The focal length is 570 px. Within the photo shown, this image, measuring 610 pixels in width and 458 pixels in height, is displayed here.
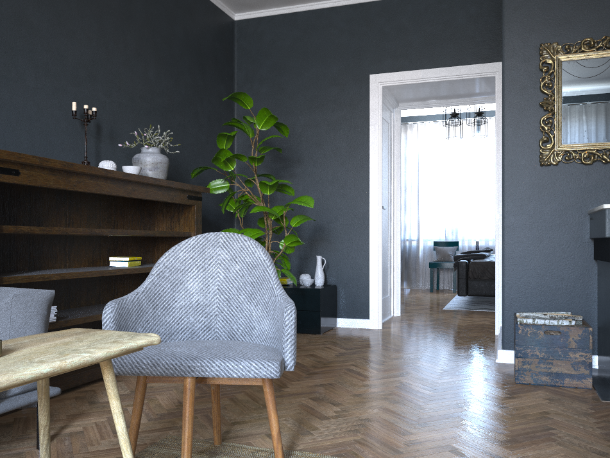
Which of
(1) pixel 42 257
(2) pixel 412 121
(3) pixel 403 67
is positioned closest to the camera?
(1) pixel 42 257

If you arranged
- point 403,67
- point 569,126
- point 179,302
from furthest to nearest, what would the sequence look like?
point 403,67
point 569,126
point 179,302

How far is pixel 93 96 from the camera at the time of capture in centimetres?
371

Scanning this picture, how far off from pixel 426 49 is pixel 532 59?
58.9 inches

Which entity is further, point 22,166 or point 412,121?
point 412,121

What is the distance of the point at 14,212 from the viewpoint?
3.06 m

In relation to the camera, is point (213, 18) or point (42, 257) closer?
point (42, 257)

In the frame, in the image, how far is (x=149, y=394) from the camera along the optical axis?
2.88 meters

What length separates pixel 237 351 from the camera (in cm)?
186

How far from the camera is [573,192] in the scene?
3.54 m

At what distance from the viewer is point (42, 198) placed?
3239 mm

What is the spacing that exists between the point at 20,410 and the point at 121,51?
249 cm

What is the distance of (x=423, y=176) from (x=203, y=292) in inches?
307

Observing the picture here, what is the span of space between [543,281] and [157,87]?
310 centimetres

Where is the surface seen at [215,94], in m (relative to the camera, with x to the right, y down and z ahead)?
(-0.82, -1.23, 5.25)

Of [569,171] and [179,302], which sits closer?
[179,302]

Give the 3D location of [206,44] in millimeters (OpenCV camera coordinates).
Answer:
(-873, -1644, 5113)

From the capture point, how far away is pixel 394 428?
2335 millimetres

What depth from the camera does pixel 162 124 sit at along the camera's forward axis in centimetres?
445

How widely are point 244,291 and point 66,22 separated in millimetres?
2373

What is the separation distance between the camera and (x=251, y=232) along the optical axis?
163 inches

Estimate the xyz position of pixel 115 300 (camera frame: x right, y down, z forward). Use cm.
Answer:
(-64, 24, 194)

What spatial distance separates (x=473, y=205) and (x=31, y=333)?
26.6 ft
